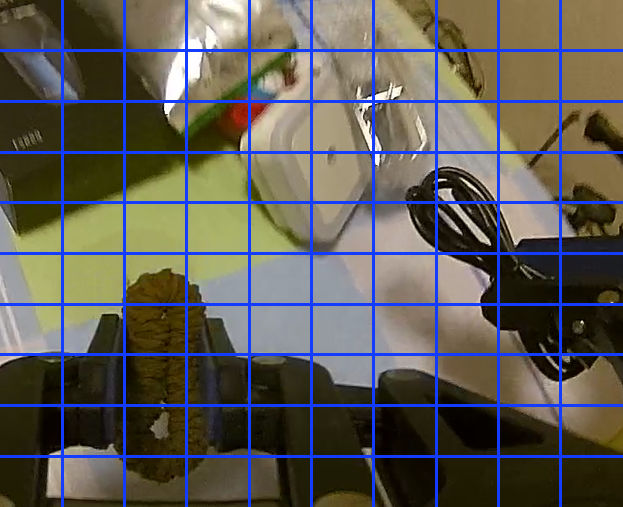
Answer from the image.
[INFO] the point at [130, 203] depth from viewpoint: 28.8 centimeters
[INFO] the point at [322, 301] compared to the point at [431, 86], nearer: the point at [322, 301]
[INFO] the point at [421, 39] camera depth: 43.3 centimeters
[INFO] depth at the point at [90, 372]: 10.8 centimeters
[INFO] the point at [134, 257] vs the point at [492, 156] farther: the point at [492, 156]
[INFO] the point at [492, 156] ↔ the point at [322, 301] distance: 17.0 centimeters
